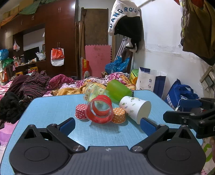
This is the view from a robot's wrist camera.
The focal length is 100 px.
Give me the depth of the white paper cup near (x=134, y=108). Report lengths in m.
Depth: 0.261 meters.
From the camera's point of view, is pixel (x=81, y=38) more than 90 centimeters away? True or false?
true
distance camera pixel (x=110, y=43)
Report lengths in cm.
That's 263.6 centimeters.
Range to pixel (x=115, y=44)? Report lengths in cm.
260.3 centimeters or so.
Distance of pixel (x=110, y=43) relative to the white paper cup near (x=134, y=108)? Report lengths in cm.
My estimate is 283.8 centimeters.
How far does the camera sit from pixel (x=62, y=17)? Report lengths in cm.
Maybe 165.2 centimeters.
